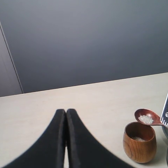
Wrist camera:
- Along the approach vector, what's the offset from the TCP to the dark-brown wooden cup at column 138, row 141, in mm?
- I'd say 205mm.
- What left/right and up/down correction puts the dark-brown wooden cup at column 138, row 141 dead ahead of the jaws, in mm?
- Roughly 162mm right and 196mm down.
